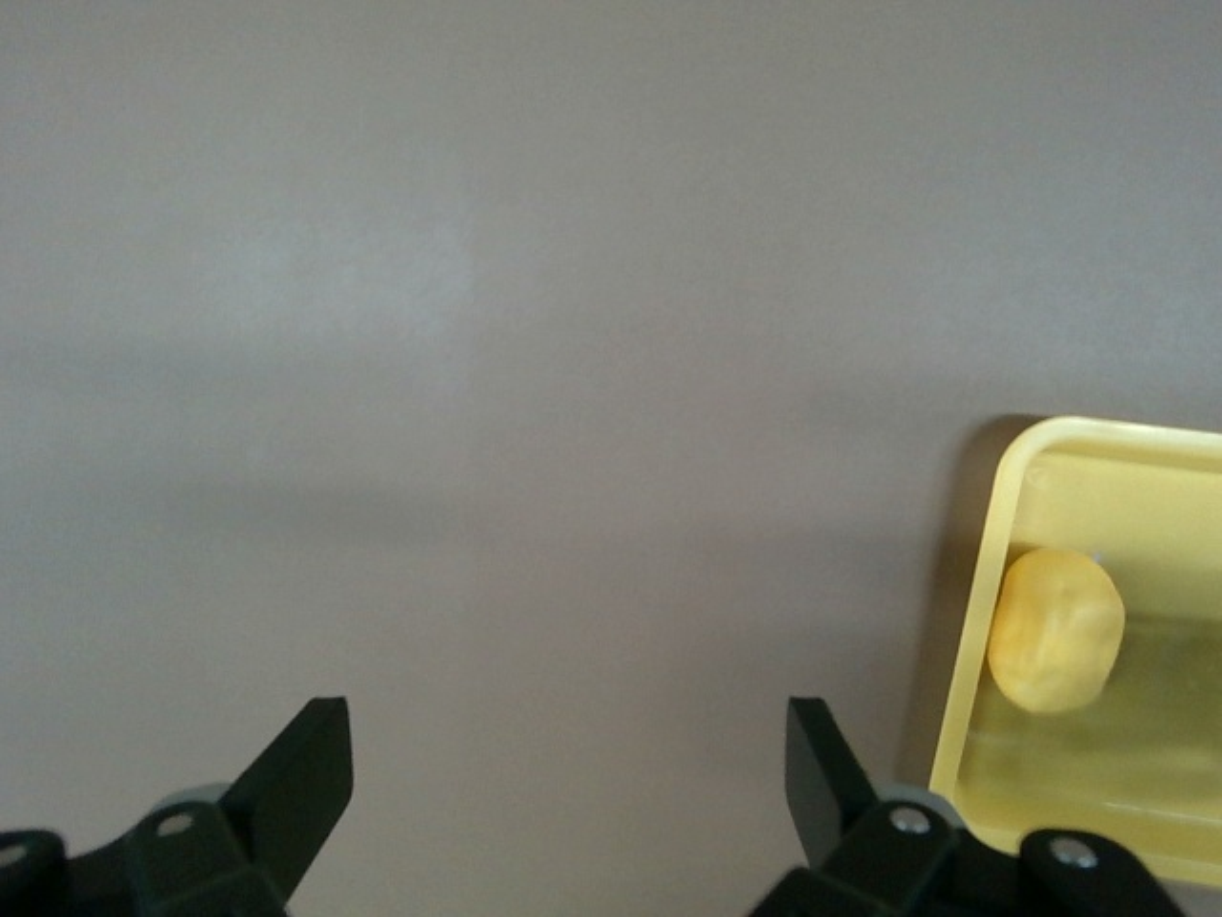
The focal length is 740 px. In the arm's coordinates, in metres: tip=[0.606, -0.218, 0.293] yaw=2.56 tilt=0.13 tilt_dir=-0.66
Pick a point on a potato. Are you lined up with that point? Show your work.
Potato: pixel (1058, 619)
Spot straight below the gripper: (663, 528)
Error right in the picture: about 0.219 m
Error up in the picture: about -0.045 m
Picture right, in the arm's axes = (cos(yaw), sin(yaw)) = (cos(2.56), sin(2.56)) = (-0.836, 0.549)
Picture up, in the arm's axes = (-sin(yaw), cos(yaw)) = (-0.549, -0.836)
Move = error right * picture right + error up * picture up = 0.219 * (-0.836, 0.549) + (-0.045) * (-0.549, -0.836) = (-0.158, 0.158) m
Target = tip + move = (0.606, -0.218) + (-0.158, 0.158) = (0.448, -0.060) m
Distance to move = sqrt((-0.158)^2 + 0.158^2) = 0.223 m
Lined up (within 0.02 m)? 0.223 >= 0.02, so no
